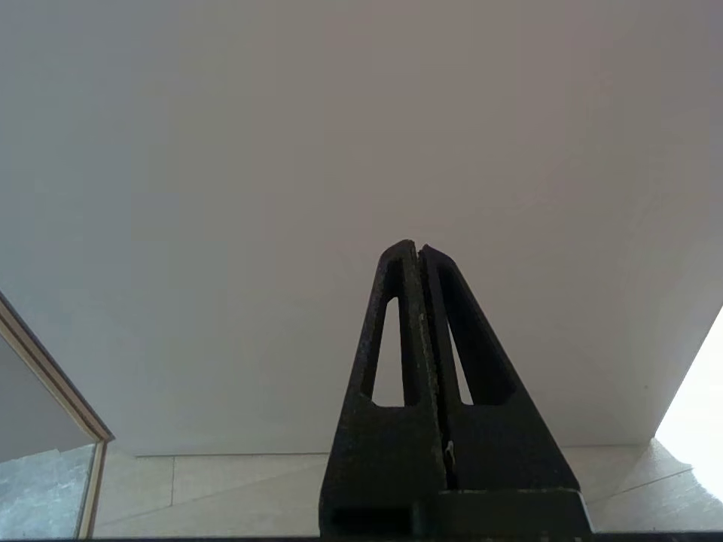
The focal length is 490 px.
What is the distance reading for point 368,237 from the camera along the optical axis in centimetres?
56.9

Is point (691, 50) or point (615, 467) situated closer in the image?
point (691, 50)

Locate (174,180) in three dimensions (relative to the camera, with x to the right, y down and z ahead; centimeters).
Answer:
(-19.9, -9.6, 52.7)

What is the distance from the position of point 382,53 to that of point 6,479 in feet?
3.28

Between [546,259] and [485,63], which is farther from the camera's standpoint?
[546,259]

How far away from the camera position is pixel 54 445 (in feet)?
2.97

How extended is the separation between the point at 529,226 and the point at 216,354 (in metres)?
0.46

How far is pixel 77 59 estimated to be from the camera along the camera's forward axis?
448 mm

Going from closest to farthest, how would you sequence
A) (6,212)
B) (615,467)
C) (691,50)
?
(691,50)
(6,212)
(615,467)

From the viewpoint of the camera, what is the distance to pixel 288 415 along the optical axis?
0.80m

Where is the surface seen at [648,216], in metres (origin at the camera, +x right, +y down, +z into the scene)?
(0.319, -0.061, 0.537)

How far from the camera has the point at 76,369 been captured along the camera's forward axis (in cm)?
74.3

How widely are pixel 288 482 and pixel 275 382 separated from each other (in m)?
0.23

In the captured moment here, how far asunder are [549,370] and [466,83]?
17.59 inches

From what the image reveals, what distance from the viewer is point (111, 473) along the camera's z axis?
0.90 metres

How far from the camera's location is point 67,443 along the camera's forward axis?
2.969 ft

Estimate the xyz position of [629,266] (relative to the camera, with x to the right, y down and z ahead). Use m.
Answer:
(0.324, -0.005, 0.582)

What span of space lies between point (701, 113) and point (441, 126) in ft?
0.81

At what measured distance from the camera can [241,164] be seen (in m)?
0.51

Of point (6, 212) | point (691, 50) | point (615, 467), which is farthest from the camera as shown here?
point (615, 467)

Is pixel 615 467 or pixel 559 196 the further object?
pixel 615 467

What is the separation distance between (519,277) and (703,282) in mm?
232

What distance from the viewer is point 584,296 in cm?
61.4
